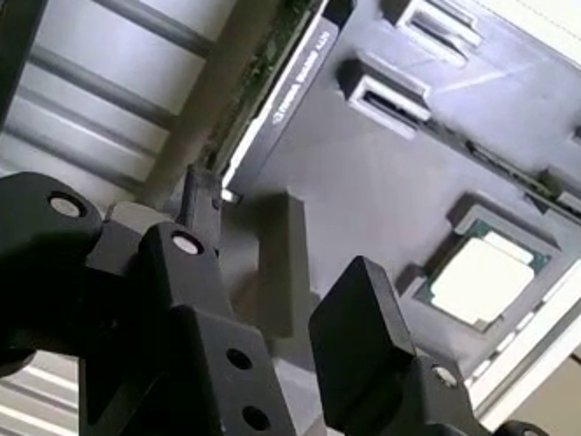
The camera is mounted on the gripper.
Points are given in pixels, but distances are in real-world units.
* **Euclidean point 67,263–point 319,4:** 165 mm.
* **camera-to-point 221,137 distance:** 282 mm.
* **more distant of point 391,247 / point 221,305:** Point 391,247.
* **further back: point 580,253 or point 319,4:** Point 580,253.
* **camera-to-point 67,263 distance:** 99 mm.
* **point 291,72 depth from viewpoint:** 246 mm.
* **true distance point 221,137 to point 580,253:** 204 mm.
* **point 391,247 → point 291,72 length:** 141 mm.
